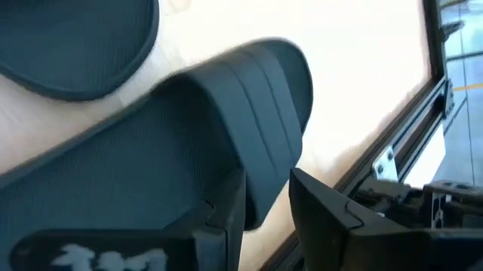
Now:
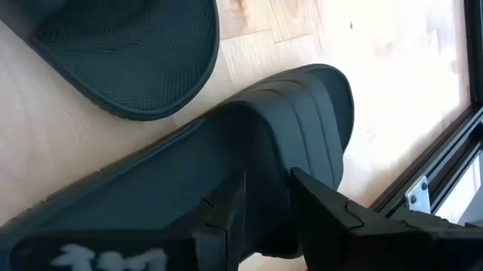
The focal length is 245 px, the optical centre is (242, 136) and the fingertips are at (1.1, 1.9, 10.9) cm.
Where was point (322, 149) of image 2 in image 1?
[278, 126]
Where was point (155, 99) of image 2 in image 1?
[88, 76]
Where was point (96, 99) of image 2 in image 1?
[17, 79]
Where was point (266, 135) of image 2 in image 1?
[213, 111]
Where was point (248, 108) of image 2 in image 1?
[191, 81]
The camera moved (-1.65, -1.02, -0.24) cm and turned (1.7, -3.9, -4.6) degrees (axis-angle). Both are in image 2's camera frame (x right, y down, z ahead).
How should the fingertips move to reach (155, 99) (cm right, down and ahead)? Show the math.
In image 1: (88, 76)
Lens distortion: small
Corrected for the turn = (88, 76) rotated by (-1.7, 3.9, 4.6) degrees = (116, 75)
Parallax in x = 116 − 155 = -39 px
Pixels from centre = 116 − 242 = -126 px
Depth = (focal length × move right − pixels from centre × move ahead) / parallax = (245 × (-1.65) − (-126) × (-0.24)) / (-39) = (-404.25 − 30.24) / (-39) = -434.49 / (-39) = 11.1 cm
Right of the camera = (x − centre x) × depth / focal length = (155 − 242) × 11.1 / 245 = -3.9 cm
Down from the camera = (y − centre y) × depth / focal length = (99 − 136) × 11.1 / 245 = -1.7 cm
Offset = (right, down, depth) − fingertips = (-3.9, -1.7, 11.1) − (1.1, 1.9, 10.9) = (-5.0, -3.6, 0.2) cm
Would the fingertips close on that exact spot? no
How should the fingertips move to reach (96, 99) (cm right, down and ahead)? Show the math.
In image 1: (17, 79)
Lens distortion: small
Corrected for the turn = (17, 79) rotated by (-1.7, 3.9, 4.6) degrees = (52, 74)
Parallax in x = 52 − 96 = -44 px
Pixels from centre = 52 − 242 = -190 px
Depth = (focal length × move right − pixels from centre × move ahead) / parallax = (245 × (-1.65) − (-190) × (-0.24)) / (-44) = (-404.25 − 45.6) / (-44) = -449.85 / (-44) = 10.2 cm
Right of the camera = (x − centre x) × depth / focal length = (96 − 242) × 10.2 / 245 = -6.1 cm
Down from the camera = (y − centre y) × depth / focal length = (99 − 136) × 10.2 / 245 = -1.5 cm
Offset = (right, down, depth) − fingertips = (-6.1, -1.5, 10.2) − (1.1, 1.9, 10.9) = (-7.2, -3.4, -0.7) cm
Would the fingertips close on that exact spot? no
